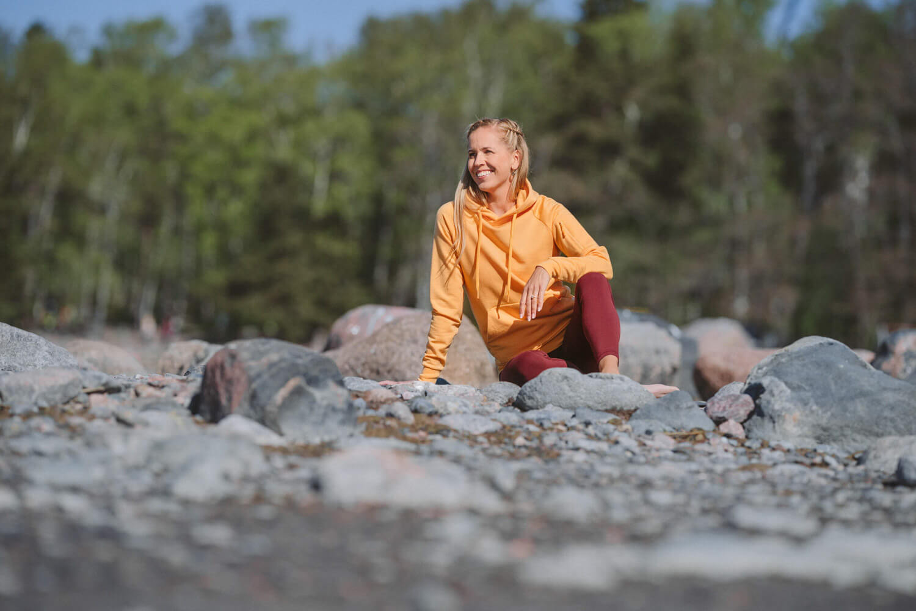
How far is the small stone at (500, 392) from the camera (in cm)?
435.2
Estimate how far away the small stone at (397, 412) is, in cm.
368.0
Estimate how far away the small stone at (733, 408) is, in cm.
403.5
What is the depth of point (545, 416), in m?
3.81
